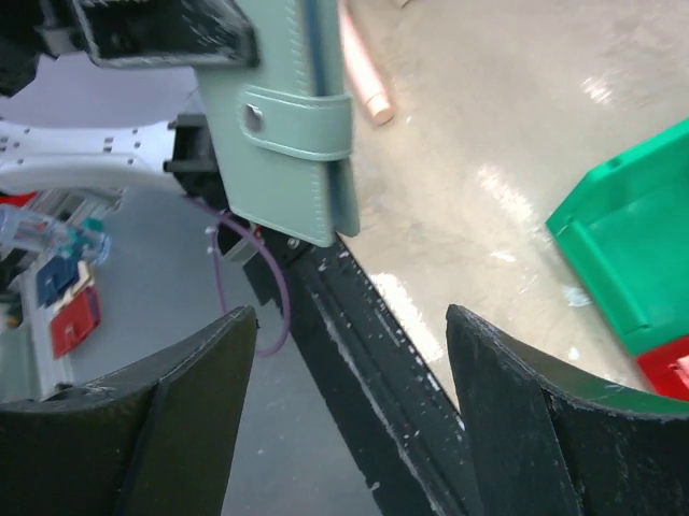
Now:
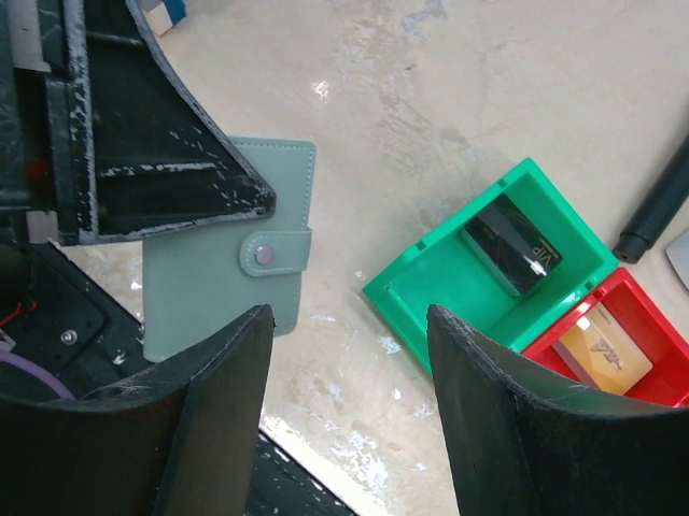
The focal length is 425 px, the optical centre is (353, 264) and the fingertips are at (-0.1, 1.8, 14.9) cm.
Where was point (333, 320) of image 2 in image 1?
[512, 260]
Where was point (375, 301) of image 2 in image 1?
[561, 242]
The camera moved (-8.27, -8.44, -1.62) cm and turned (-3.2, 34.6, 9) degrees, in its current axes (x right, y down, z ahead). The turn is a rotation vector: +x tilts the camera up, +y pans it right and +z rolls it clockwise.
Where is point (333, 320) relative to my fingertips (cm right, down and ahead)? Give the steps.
Match in image 1: (512, 260)
Lens distortion: small
With the camera's turn undone = (512, 260) rotated by (3.2, -34.6, -9) degrees = (243, 232)
Parallax in x = 243 − 333 = -90 px
Pixels from centre = 243 − 353 = -110 px
Depth = (focal length × move right − pixels from centre × move ahead) / parallax = (425 × (-8.27) − (-110) × (-1.62)) / (-90) = (-3514.75 − 178.2) / (-90) = -3692.95 / (-90) = 41.0 cm
Right of the camera = (x − centre x) × depth / focal length = (333 − 353) × 41.0 / 425 = -1.9 cm
Down from the camera = (y − centre y) × depth / focal length = (320 − 264) × 41.0 / 425 = 5.4 cm
Offset = (right, down, depth) − fingertips = (-1.9, 5.4, 41.0) − (-0.1, 1.8, 14.9) = (-1.8, 3.6, 26.1) cm
Between the fingers? no
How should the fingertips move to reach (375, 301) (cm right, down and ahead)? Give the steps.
Match in image 1: (561, 242)
Lens distortion: small
With the camera's turn undone = (561, 242) rotated by (3.2, -34.6, -9) degrees = (283, 211)
Parallax in x = 283 − 375 = -92 px
Pixels from centre = 283 − 353 = -70 px
Depth = (focal length × move right − pixels from centre × move ahead) / parallax = (425 × (-8.27) − (-70) × (-1.62)) / (-92) = (-3514.75 − 113.4) / (-92) = -3628.15 / (-92) = 39.4 cm
Right of the camera = (x − centre x) × depth / focal length = (375 − 353) × 39.4 / 425 = 2.0 cm
Down from the camera = (y − centre y) × depth / focal length = (301 − 264) × 39.4 / 425 = 3.4 cm
Offset = (right, down, depth) − fingertips = (2.0, 3.4, 39.4) − (-0.1, 1.8, 14.9) = (2.1, 1.6, 24.5) cm
Between the fingers? no
